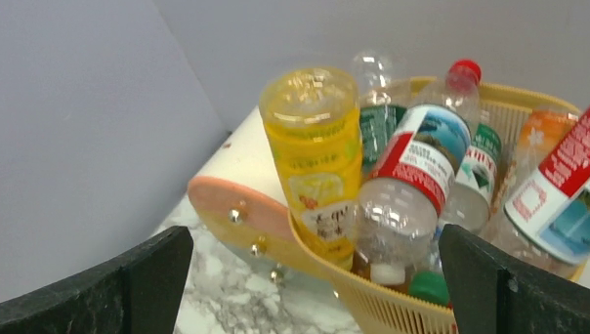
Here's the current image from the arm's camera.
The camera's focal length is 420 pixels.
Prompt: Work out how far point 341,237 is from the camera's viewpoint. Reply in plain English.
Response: 0.348 m from the camera.

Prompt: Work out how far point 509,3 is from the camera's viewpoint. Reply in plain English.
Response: 0.437 m from the camera.

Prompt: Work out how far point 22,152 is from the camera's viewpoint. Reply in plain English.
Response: 0.661 m from the camera.

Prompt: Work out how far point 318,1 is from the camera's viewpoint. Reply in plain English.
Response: 0.577 m from the camera.

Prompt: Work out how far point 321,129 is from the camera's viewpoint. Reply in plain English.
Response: 0.269 m from the camera.

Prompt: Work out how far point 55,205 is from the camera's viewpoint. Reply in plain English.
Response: 0.714 m from the camera.

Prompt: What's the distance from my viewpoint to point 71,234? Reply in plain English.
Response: 0.746 m, roughly.

